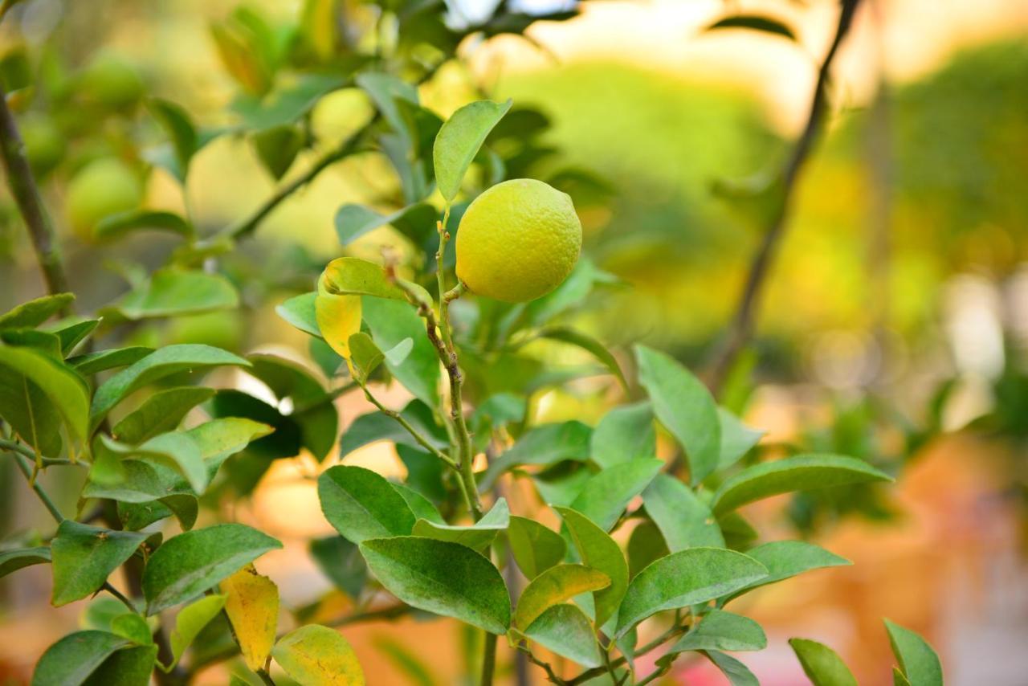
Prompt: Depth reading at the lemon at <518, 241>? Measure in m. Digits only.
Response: 0.584

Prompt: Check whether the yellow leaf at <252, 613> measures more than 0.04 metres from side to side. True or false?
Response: false

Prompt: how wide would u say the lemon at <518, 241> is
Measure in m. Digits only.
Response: 0.058

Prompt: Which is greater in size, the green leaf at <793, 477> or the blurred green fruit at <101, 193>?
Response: green leaf

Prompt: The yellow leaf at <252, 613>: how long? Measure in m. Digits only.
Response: 0.049

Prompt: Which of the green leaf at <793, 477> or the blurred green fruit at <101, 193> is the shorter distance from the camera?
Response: green leaf

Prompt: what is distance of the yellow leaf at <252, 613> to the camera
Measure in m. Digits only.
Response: 0.641

